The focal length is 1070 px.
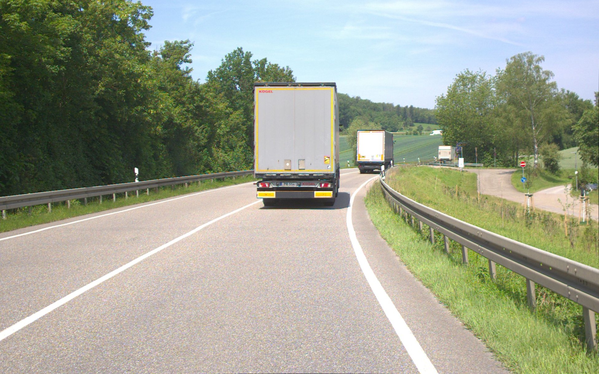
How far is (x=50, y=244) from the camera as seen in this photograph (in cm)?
1945

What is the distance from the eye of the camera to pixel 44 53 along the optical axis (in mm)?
33179

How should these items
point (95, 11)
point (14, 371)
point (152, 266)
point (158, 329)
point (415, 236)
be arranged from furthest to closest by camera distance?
1. point (95, 11)
2. point (415, 236)
3. point (152, 266)
4. point (158, 329)
5. point (14, 371)

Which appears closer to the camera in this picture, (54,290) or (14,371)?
(14,371)

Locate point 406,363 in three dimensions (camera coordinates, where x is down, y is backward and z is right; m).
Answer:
(1.36, -8.12, 0.83)

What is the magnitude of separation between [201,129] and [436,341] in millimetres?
55807

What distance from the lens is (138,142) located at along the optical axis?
5426 centimetres

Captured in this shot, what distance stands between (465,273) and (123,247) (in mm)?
7660

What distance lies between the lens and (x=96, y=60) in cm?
4253

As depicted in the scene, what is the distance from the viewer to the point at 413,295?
1223 centimetres

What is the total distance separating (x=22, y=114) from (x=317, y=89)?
33.9 feet

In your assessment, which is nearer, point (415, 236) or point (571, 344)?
point (571, 344)

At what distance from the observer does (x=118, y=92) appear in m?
45.6

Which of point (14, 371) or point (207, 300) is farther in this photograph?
point (207, 300)

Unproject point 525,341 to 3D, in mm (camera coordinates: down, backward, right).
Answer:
(1252, -8521, 1818)

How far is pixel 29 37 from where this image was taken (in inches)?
1252

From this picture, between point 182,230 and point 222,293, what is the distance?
1096cm

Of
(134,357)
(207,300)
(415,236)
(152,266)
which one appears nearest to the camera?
(134,357)

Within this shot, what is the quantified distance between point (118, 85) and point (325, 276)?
1180 inches

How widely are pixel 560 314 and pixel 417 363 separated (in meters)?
1.86

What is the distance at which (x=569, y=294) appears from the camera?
27.2 feet

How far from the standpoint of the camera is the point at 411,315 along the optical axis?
34.8 feet

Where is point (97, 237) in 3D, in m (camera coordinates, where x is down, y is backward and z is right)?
(1.06, -21.08, -3.94)
